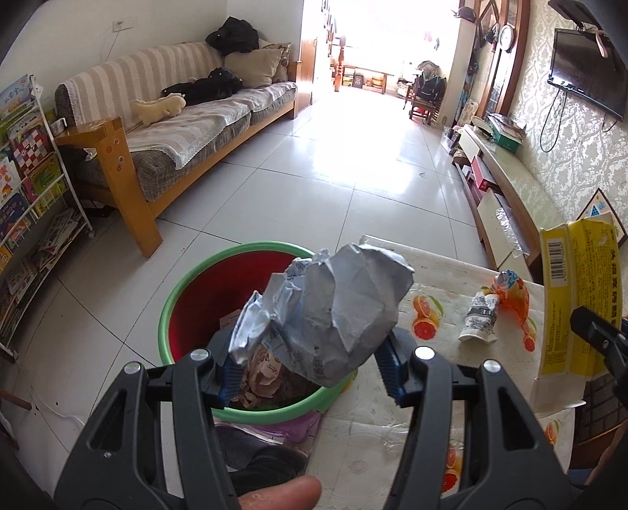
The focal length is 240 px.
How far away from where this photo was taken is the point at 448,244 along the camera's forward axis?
3.603 feet

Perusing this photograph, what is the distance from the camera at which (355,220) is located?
45.14 inches

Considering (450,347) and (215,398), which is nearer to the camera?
(215,398)

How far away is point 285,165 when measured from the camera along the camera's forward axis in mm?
1455

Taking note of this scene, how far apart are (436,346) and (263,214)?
973mm

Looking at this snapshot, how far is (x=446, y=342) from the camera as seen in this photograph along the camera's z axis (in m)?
0.294

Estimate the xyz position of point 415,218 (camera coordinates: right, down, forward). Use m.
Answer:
(0.554, -0.151, 1.216)

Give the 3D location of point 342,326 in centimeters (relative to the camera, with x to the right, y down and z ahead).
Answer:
(1.0, 2.7, 8.0)

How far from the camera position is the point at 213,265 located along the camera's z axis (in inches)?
13.04

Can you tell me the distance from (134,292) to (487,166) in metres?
1.965

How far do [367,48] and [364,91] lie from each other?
3.035ft

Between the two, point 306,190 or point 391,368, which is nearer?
point 391,368

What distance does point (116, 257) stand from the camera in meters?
0.850

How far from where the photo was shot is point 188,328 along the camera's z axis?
0.997 feet

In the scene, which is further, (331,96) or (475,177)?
(331,96)

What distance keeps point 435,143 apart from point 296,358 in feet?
8.947

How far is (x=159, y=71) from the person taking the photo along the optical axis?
977 mm
